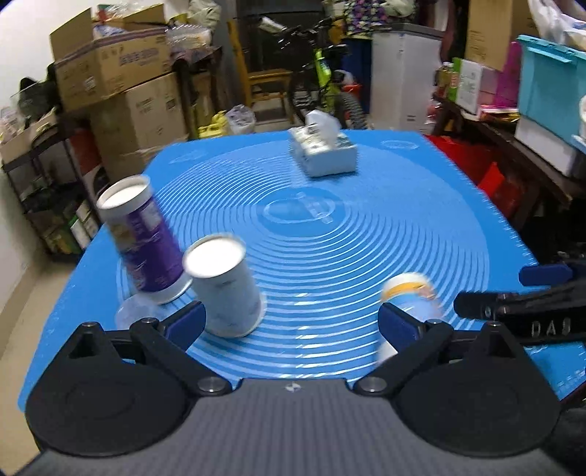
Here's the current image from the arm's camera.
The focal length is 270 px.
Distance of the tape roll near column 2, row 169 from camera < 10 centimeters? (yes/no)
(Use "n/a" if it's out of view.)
n/a

From the camera's point of view, is the point at column 346, row 88 or the point at column 147, row 263 farther away?
the point at column 346, row 88

Distance between the tissue box near column 324, row 148 and the point at column 409, row 121 please
(Use "n/a" if it's out of view.)
about 124.6 centimeters

What depth would a depth sensor at the camera report for the point at column 285, row 293?
about 27.7 centimeters

Determine whether the point at column 398, row 181 or the purple cup is closer to the camera. (Use "n/a" if it's out of view.)
the purple cup

What is the Euclidean distance between the point at column 408, row 39 and the white cup near column 225, row 283? (Use "n/a" if it's out of view.)
about 151.2 centimeters

